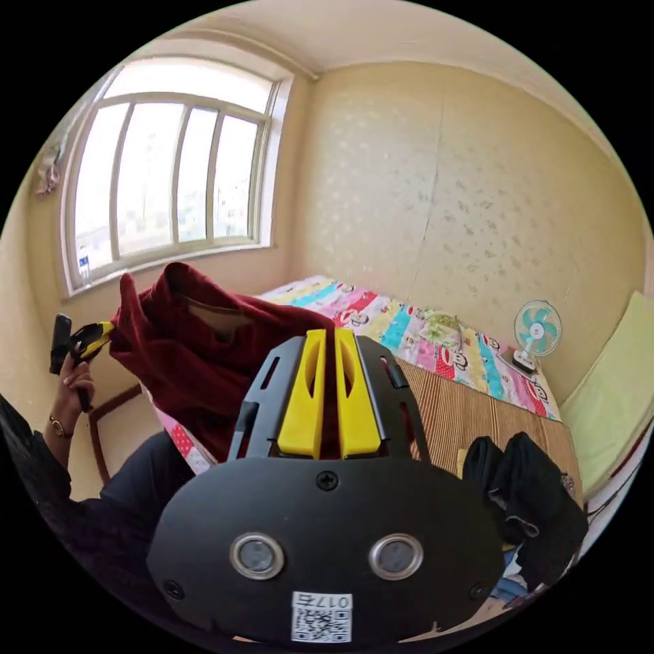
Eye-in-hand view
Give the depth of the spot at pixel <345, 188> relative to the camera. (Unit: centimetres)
123.1 centimetres

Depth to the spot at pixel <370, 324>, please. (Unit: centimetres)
102.6 centimetres

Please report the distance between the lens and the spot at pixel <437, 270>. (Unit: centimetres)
114.8 centimetres

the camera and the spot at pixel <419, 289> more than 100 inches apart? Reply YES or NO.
NO

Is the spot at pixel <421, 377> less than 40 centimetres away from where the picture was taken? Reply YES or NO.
NO

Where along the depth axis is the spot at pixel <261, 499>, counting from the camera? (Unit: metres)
0.039 metres

